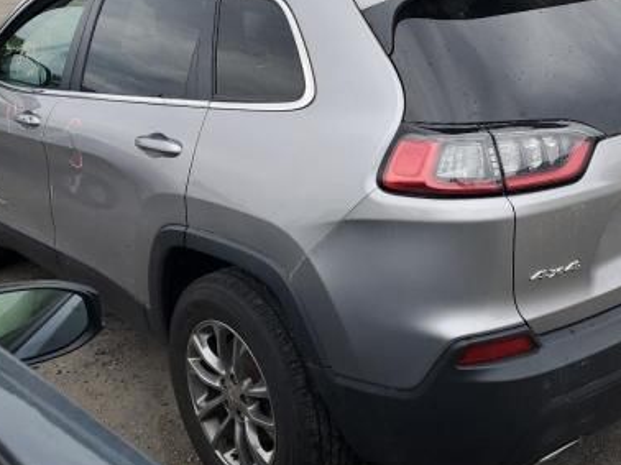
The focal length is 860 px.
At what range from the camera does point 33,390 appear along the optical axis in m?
1.60

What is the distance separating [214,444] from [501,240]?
1352mm

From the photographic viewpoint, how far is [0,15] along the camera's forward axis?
793 inches

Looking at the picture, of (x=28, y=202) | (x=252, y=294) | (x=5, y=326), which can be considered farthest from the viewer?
(x=28, y=202)

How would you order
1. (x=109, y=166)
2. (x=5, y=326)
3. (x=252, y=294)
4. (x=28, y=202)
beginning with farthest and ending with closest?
(x=28, y=202) > (x=109, y=166) > (x=252, y=294) > (x=5, y=326)

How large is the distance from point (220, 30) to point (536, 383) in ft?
5.01

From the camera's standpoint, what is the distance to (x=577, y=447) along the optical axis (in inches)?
122

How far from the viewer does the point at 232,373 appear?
2816 millimetres

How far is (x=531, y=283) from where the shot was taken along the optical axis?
221 cm

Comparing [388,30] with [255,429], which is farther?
[255,429]

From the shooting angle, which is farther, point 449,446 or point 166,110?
point 166,110

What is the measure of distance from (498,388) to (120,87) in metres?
1.84

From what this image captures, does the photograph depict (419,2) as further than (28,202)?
No

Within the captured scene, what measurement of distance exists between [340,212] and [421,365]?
445mm

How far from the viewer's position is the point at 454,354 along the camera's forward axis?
7.12 feet

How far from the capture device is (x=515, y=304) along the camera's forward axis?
2202mm

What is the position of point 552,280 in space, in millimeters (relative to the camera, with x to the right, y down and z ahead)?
(635, 126, 2237)

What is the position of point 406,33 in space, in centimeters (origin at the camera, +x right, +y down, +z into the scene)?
(27, -55, 235)

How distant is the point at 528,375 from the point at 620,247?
494mm

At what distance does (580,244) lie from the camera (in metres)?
2.25

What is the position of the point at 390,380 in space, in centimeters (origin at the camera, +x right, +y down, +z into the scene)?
(21, 39, 228)

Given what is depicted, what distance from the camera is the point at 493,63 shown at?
2317 millimetres

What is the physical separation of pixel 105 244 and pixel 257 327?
1.01 m
